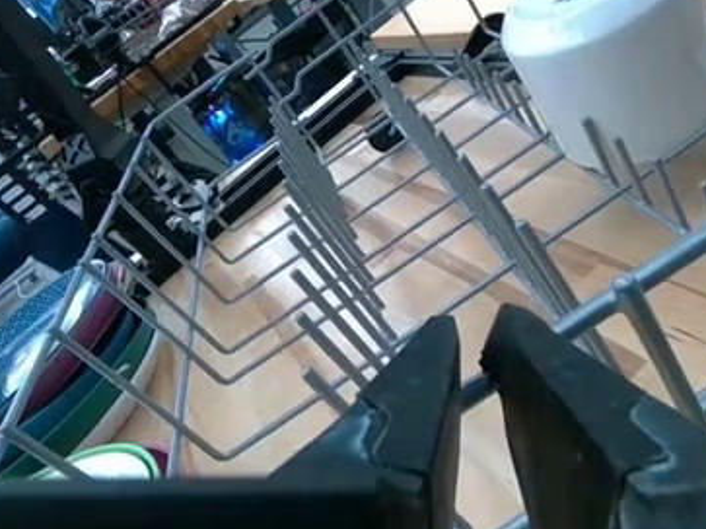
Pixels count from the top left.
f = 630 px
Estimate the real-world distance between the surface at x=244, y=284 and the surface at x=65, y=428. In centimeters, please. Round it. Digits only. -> 18
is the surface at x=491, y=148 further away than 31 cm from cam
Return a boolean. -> true
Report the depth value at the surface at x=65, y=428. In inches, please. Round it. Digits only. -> 21
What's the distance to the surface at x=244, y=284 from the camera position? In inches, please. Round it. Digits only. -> 23
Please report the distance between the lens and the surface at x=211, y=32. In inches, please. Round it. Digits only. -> 106
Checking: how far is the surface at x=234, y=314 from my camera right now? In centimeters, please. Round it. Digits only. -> 55
